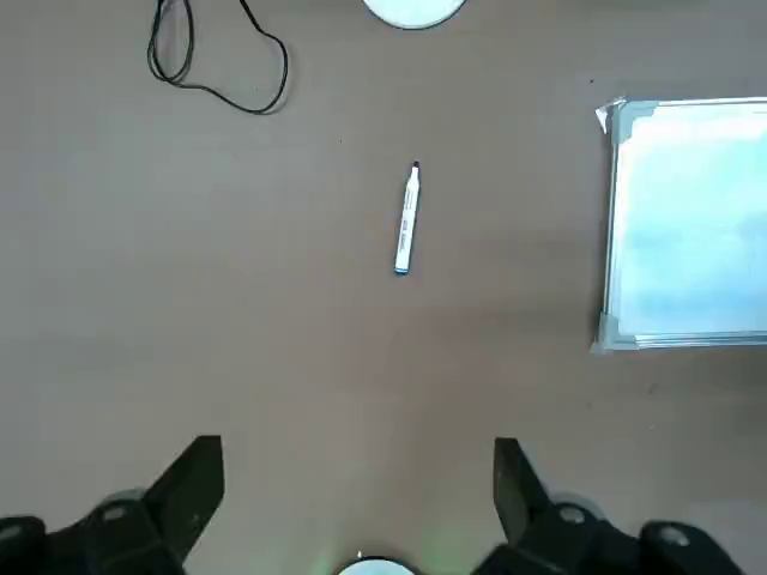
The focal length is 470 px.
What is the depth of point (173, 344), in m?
0.61
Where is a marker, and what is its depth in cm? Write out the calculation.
Location: (409, 222)
Opposite edges: (400, 275), (415, 163)
Apparent size = √((415 − 400)² + (275 − 163)²) = 113 px
Actual size ≈ 13.6 cm
Depth = focal length × actual size / apparent size = 470 × 13.6 / 113 = 56.6 cm
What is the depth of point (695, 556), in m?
0.08
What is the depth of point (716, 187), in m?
0.55
